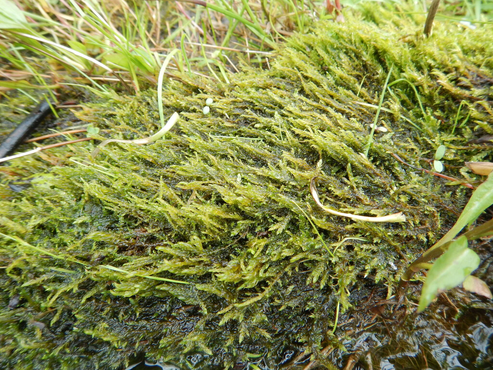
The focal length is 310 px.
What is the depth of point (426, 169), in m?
0.130
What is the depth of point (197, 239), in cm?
11.7
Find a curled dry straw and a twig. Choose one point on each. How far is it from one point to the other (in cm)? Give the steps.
Curled dry straw: pixel (361, 218), depth ~ 11.3 cm
Twig: pixel (433, 172), depth ~ 12.9 cm
Offset across the image ~ 4.0 cm
Depth offset = 12.9 - 11.3 = 1.6 cm
Total distance = sqrt(offset across the image**2 + depth offset**2) = sqrt(4.0**2 + 1.6**2) = 4.3 cm
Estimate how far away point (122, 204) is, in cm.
12.5
